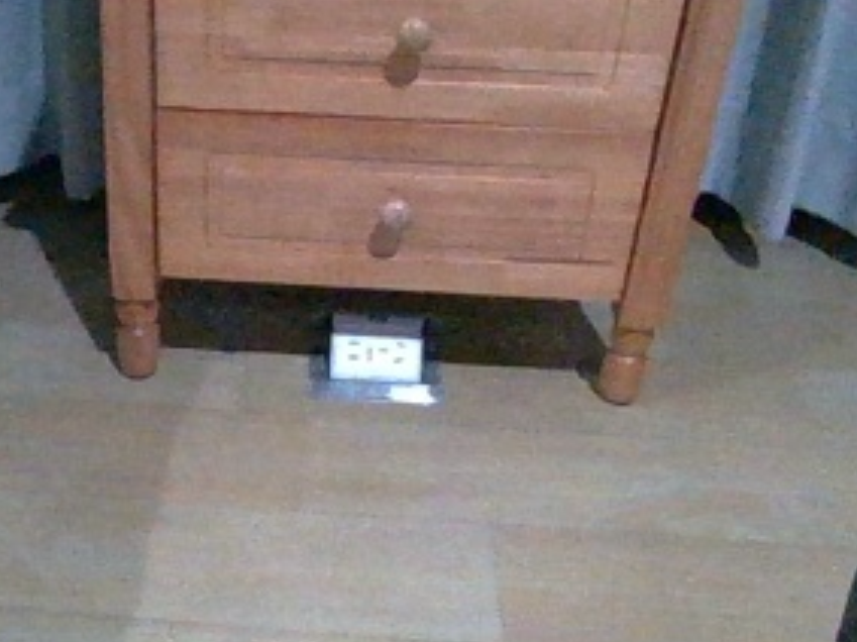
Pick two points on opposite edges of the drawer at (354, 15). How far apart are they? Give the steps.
Actual size ≈ 36.3 cm
Edge pixels: (160, 5), (677, 33)
Apparent size = √((677 − 160)² + (33 − 5)²) = 518 px
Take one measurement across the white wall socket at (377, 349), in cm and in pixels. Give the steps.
Actual size ≈ 7.7 cm
Edge pixels: (331, 347), (422, 351)
Apparent size = √((422 − 331)² + (351 − 347)²) = 91 px
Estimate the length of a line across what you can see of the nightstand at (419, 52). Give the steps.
Actual size ≈ 43.5 cm
Edge pixels: (105, 35), (721, 70)
Apparent size = √((721 − 105)² + (70 − 35)²) = 617 px
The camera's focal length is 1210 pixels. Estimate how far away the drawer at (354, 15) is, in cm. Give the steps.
Distance = focal length × actual size ÷ apparent size = 1210 × 36.3 ÷ 518 = 84.8 cm
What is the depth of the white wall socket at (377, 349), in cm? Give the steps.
Distance = focal length × actual size ÷ apparent size = 1210 × 7.7 ÷ 91 = 102.4 cm
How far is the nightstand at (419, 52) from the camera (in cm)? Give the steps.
Distance = focal length × actual size ÷ apparent size = 1210 × 43.5 ÷ 617 = 85.3 cm
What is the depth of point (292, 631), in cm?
80.1
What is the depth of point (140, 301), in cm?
97.8
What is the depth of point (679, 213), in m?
0.899
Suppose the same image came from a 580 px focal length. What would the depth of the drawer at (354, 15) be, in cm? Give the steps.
Distance = focal length × actual size ÷ apparent size = 580 × 36.3 ÷ 518 = 40.6 cm
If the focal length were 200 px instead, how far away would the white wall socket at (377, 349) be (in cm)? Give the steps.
Distance = focal length × actual size ÷ apparent size = 200 × 7.7 ÷ 91 = 16.9 cm
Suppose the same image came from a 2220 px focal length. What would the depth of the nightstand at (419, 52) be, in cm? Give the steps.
Distance = focal length × actual size ÷ apparent size = 2220 × 43.5 ÷ 617 = 156.5 cm
